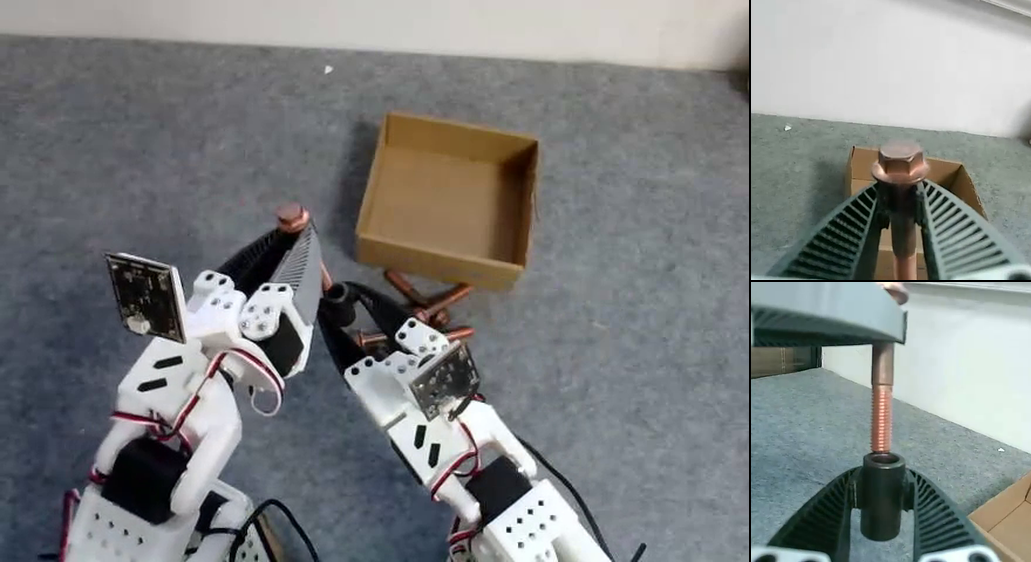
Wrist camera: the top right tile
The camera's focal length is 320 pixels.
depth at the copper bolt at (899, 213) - 114 millimeters
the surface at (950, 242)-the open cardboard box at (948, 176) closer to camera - the surface at (950, 242)
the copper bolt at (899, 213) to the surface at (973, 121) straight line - 531 millimeters
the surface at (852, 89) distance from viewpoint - 507 millimeters
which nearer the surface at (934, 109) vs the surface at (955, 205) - the surface at (955, 205)
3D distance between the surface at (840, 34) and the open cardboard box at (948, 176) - 248 millimeters
